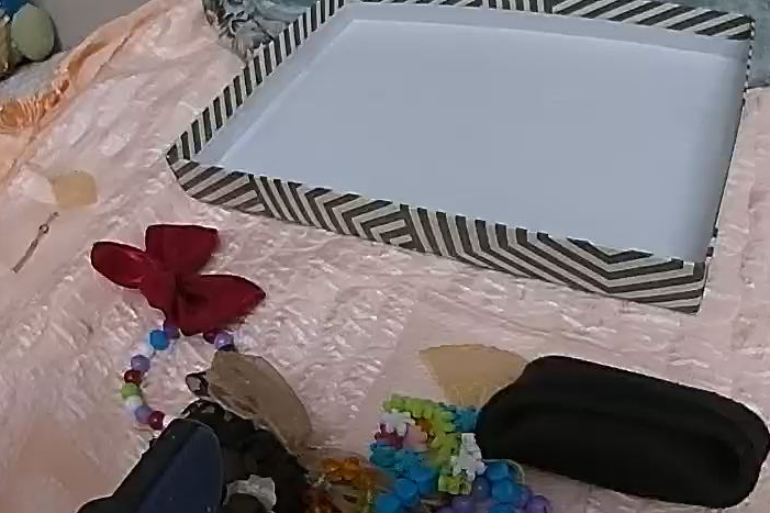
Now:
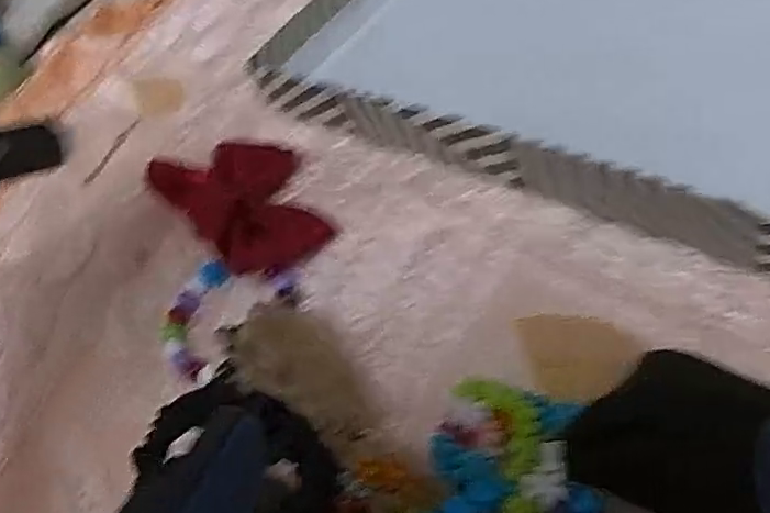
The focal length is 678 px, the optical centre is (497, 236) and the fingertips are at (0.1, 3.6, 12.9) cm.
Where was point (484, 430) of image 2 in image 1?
[412, 432]
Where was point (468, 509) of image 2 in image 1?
[412, 488]
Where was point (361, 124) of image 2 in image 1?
[269, 206]
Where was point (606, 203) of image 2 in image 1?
[484, 254]
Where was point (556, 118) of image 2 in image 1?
[434, 189]
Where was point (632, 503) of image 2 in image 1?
[535, 469]
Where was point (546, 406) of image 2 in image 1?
[456, 412]
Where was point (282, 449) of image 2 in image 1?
[253, 462]
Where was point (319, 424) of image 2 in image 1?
[284, 440]
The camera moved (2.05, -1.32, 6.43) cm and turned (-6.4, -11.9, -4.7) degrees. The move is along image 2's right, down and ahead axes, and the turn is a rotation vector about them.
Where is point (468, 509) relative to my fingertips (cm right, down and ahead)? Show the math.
Same point in image 1: (412, 488)
Lens distortion: significant, but it mostly cancels in the depth
With the camera's turn undone = (412, 488) rotated by (6.4, 11.9, 4.7) degrees = (537, 402)
Parallax in y = 402 - 509 = -107 px
Pixels from centre = 402 - 236 = 166 px
Depth = (focal length · move down - pixels from centre · move ahead) / parallax = (678 · (-1.32) - 166 · 6.43) / (-107) = (-894.96 - 1067.38) / (-107) = -1962.34 / (-107) = 18.3 cm
Right of the camera ≈ -0.8 cm
Down from the camera ≈ 7.8 cm
Offset = (right, down, depth) - fingertips = (-0.8, 7.8, 18.3) - (0.1, 3.6, 12.9) = (-0.9, 4.2, 5.4) cm
Would closing now pinch that exact spot? no
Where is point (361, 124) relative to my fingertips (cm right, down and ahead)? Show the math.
Same point in image 1: (269, 206)
Lens distortion: too large to triangulate
Estimated depth ≈ 32.8 cm
Right of the camera = (x - centre x) · depth / focal length = (361 - 497) · 32.8 / 678 = -6.6 cm
Down from the camera = (y - centre y) · depth / focal length = (124 - 236) · 32.8 / 678 = -5.4 cm
Offset = (right, down, depth) - fingertips = (-6.6, -5.4, 32.8) - (0.1, 3.6, 12.9) = (-6.7, -9.0, 19.9) cm
Would closing now pinch that exact spot? no
